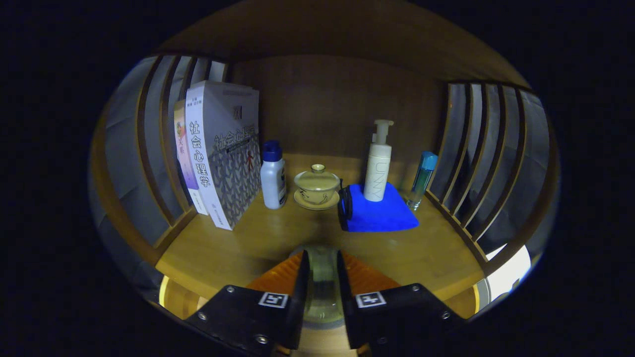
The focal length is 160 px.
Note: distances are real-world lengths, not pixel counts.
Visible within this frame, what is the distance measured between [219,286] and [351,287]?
17.0 cm

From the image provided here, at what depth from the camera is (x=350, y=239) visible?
9.26 inches

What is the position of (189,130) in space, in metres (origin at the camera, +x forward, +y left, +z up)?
(0.138, 0.163, 0.078)

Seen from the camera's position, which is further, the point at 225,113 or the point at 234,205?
the point at 234,205

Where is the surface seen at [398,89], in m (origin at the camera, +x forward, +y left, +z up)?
(0.271, -0.171, 0.246)

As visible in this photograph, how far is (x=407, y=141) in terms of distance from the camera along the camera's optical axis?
1.115 ft

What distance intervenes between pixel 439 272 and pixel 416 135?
1.114 feet

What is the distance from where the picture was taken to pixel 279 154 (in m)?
0.252

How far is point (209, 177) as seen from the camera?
174 mm

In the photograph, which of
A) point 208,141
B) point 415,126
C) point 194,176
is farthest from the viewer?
point 415,126

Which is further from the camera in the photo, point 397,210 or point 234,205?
point 397,210

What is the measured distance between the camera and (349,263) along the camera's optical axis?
0.117m

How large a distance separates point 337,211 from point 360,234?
0.071 meters

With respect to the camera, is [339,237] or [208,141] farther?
[339,237]

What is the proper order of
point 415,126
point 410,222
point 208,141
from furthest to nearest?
point 415,126 > point 410,222 > point 208,141

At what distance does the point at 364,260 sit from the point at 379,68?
0.422m

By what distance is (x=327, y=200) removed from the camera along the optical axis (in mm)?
290

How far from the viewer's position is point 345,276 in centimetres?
9.5

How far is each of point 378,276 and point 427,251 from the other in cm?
18.3

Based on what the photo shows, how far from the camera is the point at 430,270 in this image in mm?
166

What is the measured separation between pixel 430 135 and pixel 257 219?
0.446 m

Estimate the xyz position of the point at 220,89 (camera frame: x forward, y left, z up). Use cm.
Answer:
(14.2, 13.1, 14.0)

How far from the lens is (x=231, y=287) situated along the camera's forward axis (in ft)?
0.210
